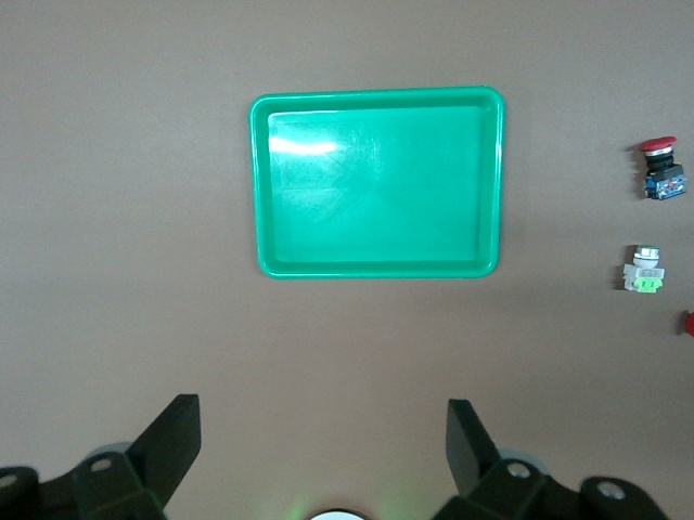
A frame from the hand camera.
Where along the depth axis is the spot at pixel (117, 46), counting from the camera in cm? The spot at pixel (117, 46) is at a depth of 57.8 cm.
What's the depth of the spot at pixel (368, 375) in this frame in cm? In this image, the depth of the spot at pixel (368, 375) is roughly 65.7 cm.
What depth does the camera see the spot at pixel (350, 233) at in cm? From the look of it, the spot at pixel (350, 233) is 61.1 cm from the camera.
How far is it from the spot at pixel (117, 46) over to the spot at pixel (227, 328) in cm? The distance separating the spot at pixel (117, 46) and the spot at pixel (227, 328) is roughly 43.2 cm.
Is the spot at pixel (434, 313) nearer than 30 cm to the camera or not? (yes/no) No
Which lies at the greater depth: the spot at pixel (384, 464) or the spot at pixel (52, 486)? Out of the spot at pixel (384, 464) and the spot at pixel (52, 486), the one further from the camera is the spot at pixel (384, 464).
